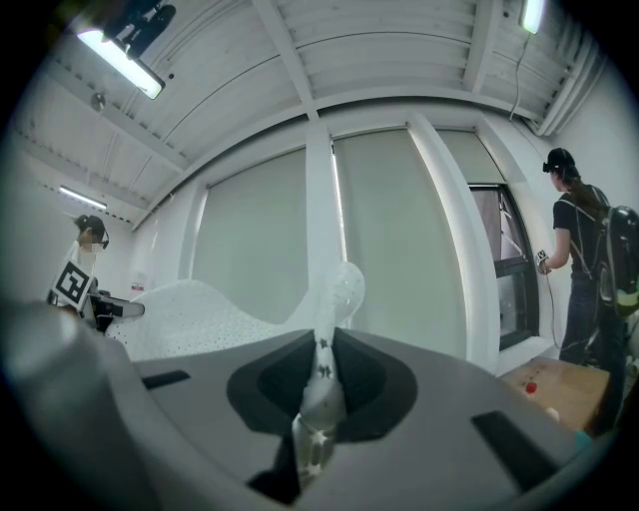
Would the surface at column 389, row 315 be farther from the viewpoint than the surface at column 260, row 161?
No
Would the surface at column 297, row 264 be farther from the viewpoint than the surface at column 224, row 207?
No
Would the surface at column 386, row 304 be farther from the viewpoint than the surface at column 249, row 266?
No
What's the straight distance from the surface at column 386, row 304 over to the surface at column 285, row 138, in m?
1.76 m
